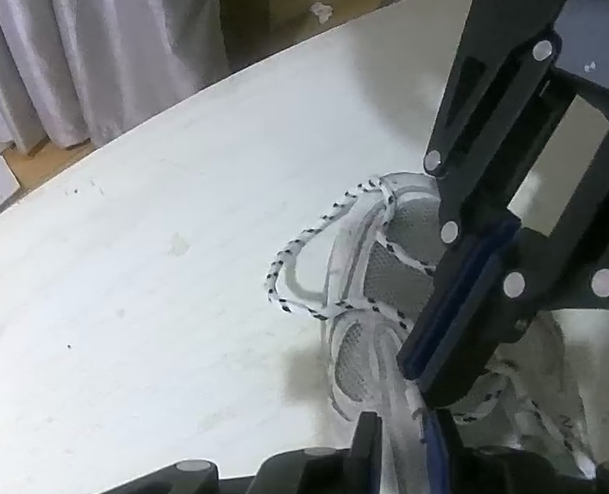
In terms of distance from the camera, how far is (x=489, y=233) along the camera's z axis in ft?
0.468

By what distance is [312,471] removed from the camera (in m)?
0.102

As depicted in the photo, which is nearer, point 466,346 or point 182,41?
point 466,346

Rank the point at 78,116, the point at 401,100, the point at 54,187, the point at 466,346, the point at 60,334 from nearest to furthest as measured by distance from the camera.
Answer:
the point at 466,346 → the point at 60,334 → the point at 54,187 → the point at 401,100 → the point at 78,116

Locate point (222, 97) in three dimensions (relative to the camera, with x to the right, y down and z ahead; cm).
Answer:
(-4.6, -8.1, 31.0)

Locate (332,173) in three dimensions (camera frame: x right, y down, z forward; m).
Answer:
(0.014, -0.037, 0.289)

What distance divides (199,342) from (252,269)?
0.137 ft

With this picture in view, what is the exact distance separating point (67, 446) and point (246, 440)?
0.078 metres

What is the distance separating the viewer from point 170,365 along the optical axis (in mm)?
240

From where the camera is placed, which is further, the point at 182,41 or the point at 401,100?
the point at 182,41

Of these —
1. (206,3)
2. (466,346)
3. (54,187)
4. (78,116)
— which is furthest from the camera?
(78,116)

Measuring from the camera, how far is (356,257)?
0.708 ft

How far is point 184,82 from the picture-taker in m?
0.780

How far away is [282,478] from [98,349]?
169 mm

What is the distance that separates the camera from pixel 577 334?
0.254 metres

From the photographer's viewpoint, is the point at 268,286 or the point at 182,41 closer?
the point at 268,286

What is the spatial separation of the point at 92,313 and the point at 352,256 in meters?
0.121

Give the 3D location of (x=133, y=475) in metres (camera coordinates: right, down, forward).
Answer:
(-0.072, 0.091, 0.216)

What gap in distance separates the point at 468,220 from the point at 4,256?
8.77 inches

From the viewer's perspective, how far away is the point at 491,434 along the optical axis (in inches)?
7.25

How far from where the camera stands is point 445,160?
15.1cm

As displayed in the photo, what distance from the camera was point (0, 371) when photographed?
9.17 inches

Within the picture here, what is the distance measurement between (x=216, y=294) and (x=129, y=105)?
74.4 cm
